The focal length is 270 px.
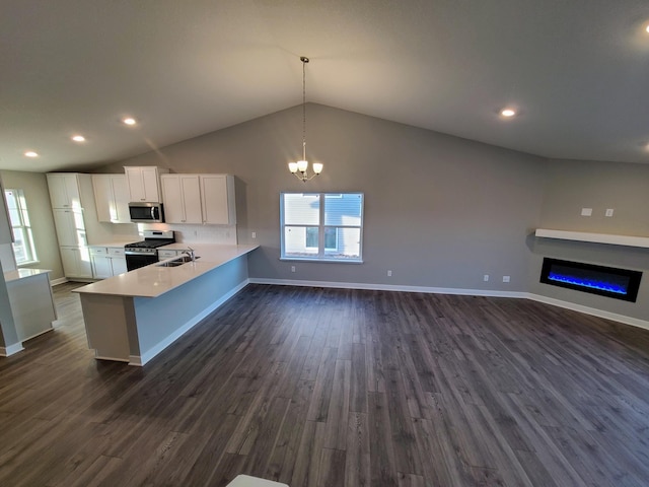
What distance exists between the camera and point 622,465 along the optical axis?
1965mm

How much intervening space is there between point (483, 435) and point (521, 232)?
4.03 metres

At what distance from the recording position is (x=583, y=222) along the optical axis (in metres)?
4.57

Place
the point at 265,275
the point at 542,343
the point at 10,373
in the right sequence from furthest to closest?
the point at 265,275 → the point at 542,343 → the point at 10,373

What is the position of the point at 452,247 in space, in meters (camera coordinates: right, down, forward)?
(2.49, 0.07, 5.20)

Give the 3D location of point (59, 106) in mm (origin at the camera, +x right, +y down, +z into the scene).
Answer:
(-3228, -1673, 3262)

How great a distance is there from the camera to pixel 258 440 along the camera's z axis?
2143mm

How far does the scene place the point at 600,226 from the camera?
175 inches

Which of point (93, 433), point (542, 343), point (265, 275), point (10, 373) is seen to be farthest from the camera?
point (265, 275)

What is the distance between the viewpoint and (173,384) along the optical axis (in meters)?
2.77

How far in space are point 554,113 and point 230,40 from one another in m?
3.74

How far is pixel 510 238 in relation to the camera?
197 inches

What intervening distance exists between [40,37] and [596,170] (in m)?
7.17

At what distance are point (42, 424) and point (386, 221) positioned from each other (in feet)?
16.8

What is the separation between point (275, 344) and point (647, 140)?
529cm

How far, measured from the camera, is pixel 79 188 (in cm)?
549

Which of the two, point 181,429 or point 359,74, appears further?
point 359,74

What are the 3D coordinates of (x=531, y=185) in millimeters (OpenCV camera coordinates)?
(3719, -1046, 4805)

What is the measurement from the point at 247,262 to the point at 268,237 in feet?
2.37

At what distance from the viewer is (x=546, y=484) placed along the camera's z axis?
1.83 meters

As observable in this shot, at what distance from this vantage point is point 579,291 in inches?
181

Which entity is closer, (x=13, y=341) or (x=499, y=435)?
(x=499, y=435)
